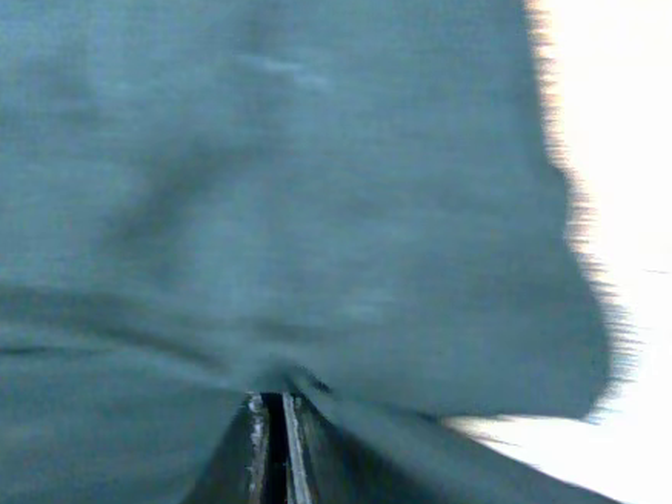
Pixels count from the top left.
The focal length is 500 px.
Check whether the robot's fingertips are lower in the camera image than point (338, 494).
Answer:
no
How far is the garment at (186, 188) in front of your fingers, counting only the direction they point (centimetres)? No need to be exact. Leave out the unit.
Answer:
3
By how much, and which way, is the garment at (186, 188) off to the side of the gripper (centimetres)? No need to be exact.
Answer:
2 left
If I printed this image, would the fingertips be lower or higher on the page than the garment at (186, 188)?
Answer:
lower
